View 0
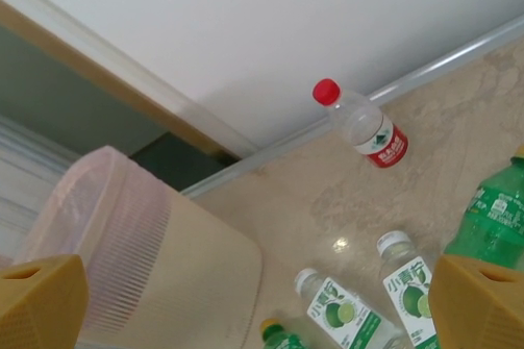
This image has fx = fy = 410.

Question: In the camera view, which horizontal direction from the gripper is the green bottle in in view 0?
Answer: right

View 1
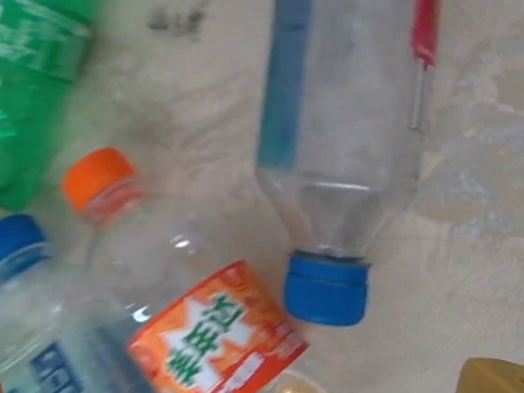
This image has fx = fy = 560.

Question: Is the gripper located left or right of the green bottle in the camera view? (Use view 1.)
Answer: right

